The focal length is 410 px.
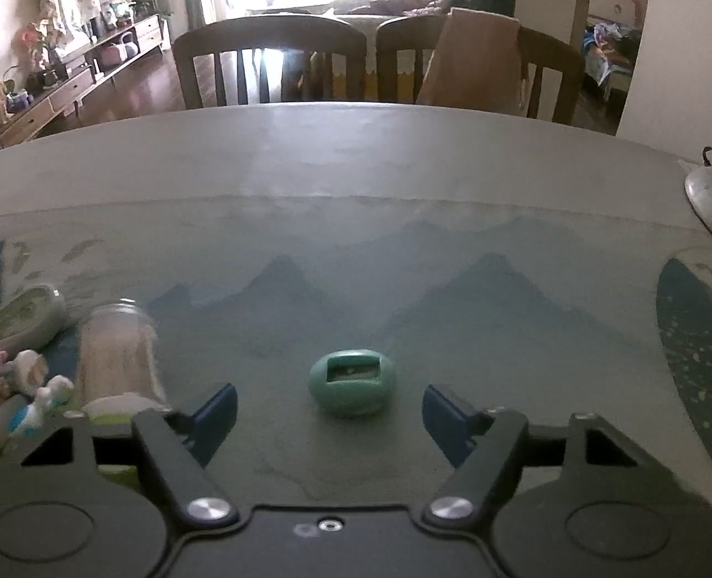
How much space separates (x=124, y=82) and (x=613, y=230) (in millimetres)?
3968

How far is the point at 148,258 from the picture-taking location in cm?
25.6

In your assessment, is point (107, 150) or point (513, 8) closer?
point (107, 150)

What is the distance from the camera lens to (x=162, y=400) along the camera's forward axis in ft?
0.51

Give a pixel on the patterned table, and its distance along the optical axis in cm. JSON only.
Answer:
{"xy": [340, 166], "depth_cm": 32.7}

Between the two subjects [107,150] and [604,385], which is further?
[107,150]

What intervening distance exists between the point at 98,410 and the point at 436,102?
0.85 meters

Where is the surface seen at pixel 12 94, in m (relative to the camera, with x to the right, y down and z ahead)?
(-2.290, -1.350, 1.821)

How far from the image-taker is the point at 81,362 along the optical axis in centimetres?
16.0

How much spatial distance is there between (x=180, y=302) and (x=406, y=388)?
0.14 meters

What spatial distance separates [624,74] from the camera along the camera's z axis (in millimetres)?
2259

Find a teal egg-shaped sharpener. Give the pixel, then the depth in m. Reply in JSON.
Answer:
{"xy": [352, 383], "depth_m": 0.173}

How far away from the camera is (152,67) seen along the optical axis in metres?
3.22

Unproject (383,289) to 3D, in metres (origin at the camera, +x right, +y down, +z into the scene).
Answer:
(0.016, 0.000, 0.237)

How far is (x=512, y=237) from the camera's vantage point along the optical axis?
10.56 inches

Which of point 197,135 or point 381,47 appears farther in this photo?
point 381,47

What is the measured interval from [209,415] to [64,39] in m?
3.67

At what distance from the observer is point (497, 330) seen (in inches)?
8.51

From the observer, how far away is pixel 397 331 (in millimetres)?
217
